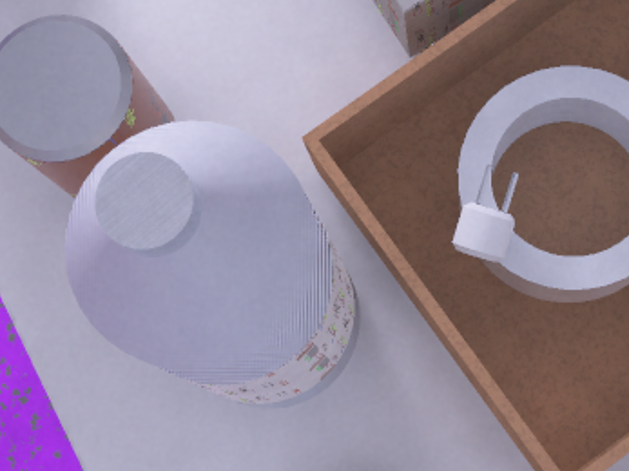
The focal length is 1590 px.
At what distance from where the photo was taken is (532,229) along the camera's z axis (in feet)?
2.570

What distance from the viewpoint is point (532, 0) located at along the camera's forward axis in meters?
0.748

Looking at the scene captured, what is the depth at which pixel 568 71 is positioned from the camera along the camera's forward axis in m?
0.746

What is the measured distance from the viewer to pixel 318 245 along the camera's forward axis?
0.574 metres

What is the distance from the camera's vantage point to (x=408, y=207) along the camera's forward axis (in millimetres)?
791

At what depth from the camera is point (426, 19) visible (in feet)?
2.497
